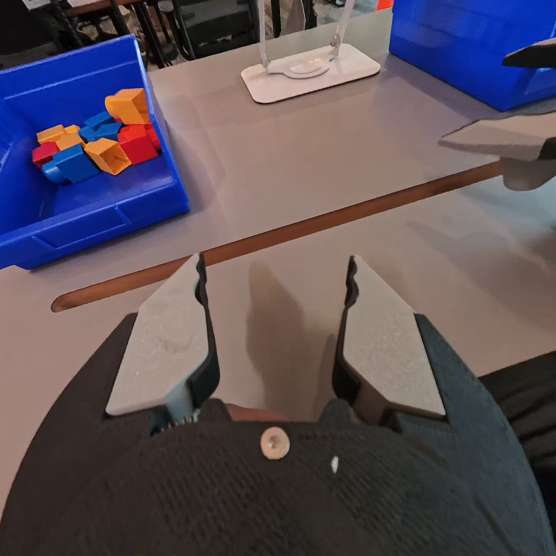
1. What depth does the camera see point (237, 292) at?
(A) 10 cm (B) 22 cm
(B)
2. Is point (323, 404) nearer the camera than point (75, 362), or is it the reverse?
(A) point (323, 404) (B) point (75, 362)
(A)
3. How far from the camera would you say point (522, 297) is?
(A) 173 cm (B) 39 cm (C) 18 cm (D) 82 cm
(C)
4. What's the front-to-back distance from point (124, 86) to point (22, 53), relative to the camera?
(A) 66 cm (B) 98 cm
(B)
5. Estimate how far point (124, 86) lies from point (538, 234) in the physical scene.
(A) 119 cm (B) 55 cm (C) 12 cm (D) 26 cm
(B)
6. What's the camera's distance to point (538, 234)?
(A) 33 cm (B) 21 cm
(B)
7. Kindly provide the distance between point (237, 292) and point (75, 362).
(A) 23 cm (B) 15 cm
(B)
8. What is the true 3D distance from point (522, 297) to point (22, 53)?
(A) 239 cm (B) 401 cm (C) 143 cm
(A)
